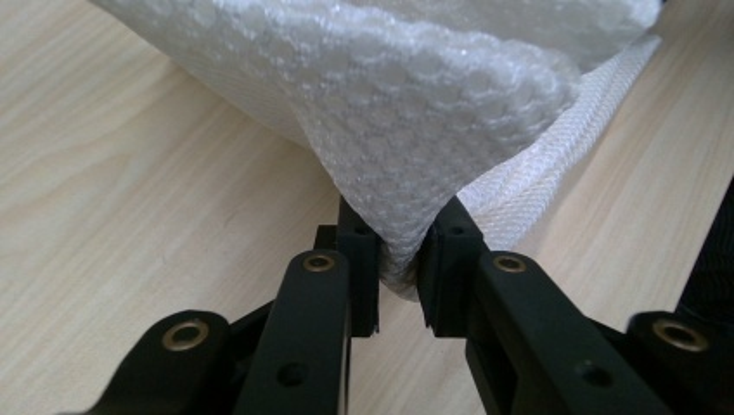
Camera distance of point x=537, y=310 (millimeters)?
62
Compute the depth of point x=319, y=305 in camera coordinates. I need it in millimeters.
62
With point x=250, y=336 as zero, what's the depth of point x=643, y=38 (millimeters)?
155
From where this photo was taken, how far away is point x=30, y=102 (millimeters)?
178
